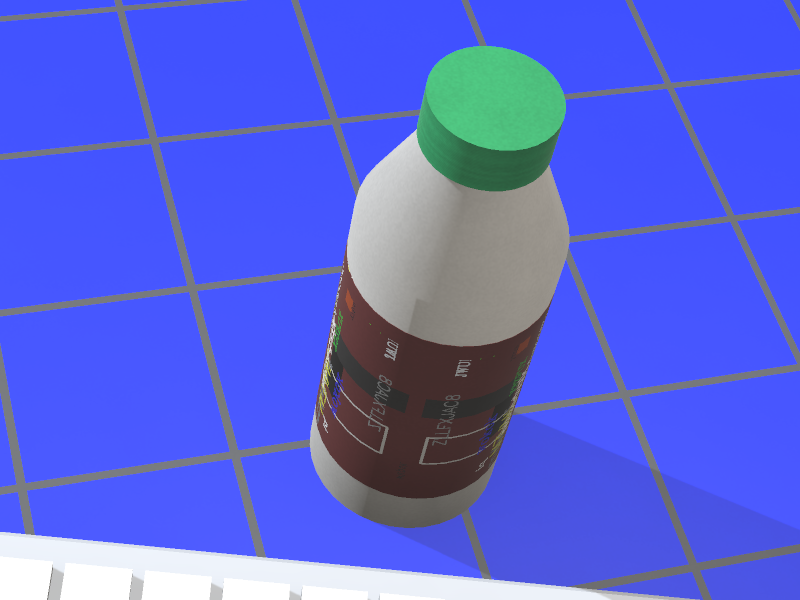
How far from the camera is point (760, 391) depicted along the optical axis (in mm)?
529

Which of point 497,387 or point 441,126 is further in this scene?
point 497,387

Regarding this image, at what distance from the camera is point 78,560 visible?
1.476 feet

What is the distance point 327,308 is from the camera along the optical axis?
52.4cm

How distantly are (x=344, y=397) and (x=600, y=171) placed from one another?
0.497 ft

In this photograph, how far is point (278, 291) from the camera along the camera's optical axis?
0.525m

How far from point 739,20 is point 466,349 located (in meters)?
0.246

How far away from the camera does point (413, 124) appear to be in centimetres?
57.2

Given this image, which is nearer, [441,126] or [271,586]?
[441,126]

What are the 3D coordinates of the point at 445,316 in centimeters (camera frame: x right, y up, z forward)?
(1.0, -0.4, 41.2)

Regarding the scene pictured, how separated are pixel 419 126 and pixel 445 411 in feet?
0.256

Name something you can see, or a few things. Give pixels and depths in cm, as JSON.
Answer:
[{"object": "bottle", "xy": [443, 293], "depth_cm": 40.8}]

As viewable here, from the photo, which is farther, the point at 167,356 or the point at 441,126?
the point at 167,356

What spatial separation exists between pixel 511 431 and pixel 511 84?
0.140 meters

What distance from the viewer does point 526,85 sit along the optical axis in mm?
395

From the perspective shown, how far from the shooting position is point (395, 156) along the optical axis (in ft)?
1.356

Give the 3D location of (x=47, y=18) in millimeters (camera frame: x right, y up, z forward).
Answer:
(-109, 87, 576)

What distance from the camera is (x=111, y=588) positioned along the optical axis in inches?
17.45
